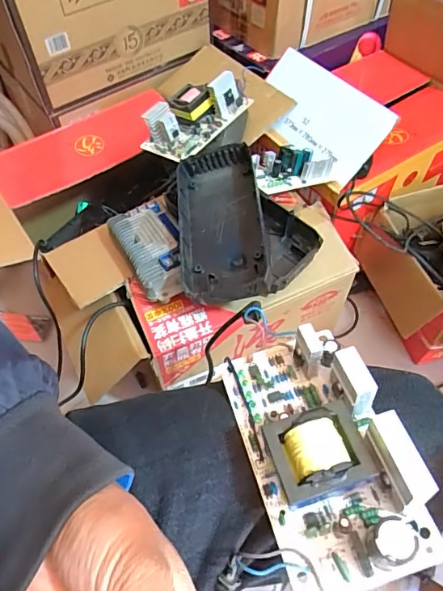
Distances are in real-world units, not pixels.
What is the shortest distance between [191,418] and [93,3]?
724mm

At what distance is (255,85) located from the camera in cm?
81.1

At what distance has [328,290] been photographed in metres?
0.655

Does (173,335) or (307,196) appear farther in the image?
(307,196)

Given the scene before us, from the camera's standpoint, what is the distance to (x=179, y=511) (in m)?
0.306

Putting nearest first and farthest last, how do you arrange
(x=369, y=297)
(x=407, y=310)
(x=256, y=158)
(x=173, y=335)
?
(x=173, y=335) < (x=256, y=158) < (x=407, y=310) < (x=369, y=297)

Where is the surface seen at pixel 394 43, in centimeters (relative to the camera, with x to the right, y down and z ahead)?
(34.3, -50.5, 90.0)

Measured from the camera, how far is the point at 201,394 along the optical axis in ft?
1.186

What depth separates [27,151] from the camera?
831 mm

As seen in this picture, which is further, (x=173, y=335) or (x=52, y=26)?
(x=52, y=26)

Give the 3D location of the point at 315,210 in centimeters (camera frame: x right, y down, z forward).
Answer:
(13.6, -12.4, 66.4)

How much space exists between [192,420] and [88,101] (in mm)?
734

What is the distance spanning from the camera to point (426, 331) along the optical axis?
2.585 feet

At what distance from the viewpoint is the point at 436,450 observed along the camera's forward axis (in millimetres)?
308

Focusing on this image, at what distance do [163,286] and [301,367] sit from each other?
10.91 inches

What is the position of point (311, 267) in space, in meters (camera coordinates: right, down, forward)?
(0.123, -0.040, 0.632)

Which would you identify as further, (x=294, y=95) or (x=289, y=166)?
(x=294, y=95)

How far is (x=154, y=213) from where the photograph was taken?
2.113 ft

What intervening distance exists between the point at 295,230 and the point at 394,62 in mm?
546

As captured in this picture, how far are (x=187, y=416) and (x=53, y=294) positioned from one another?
1.397 ft

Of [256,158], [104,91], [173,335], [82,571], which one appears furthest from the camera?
[104,91]

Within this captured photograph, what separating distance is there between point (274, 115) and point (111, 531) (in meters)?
0.737

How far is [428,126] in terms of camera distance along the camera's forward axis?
831 mm
